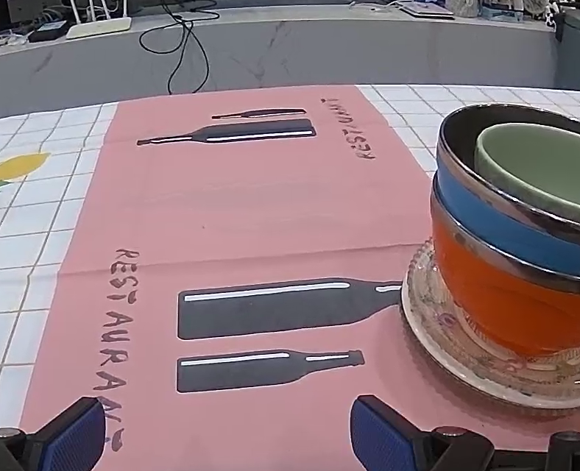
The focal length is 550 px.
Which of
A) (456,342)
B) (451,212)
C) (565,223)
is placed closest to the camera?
(565,223)

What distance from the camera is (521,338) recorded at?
0.225m

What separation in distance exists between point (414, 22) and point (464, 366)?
1.484 meters

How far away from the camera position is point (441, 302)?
275 millimetres

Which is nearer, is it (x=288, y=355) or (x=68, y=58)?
(x=288, y=355)

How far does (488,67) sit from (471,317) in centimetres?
159.1

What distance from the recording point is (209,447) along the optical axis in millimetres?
232

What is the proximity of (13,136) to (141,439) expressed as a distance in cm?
45.1

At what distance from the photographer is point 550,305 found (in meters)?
0.204

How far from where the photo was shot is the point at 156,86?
4.958 feet

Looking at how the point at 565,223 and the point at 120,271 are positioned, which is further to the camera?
the point at 120,271

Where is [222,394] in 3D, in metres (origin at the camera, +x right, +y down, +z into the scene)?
(-0.032, 0.078, 0.259)

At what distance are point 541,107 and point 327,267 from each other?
1.446 feet

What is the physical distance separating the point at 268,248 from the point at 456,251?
6.42 inches

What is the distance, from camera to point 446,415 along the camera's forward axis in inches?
9.74

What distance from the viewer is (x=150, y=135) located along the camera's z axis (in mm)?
528

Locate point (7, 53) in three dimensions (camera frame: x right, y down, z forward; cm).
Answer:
(-79.8, -54.6, 137.6)

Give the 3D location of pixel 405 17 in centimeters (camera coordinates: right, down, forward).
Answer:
(36.0, -66.2, 155.1)

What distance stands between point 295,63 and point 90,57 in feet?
1.922

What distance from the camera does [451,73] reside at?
1.615 meters

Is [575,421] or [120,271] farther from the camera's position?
[120,271]

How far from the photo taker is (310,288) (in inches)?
12.94

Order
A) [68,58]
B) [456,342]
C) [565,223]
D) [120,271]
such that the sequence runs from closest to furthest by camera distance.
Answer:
[565,223], [456,342], [120,271], [68,58]
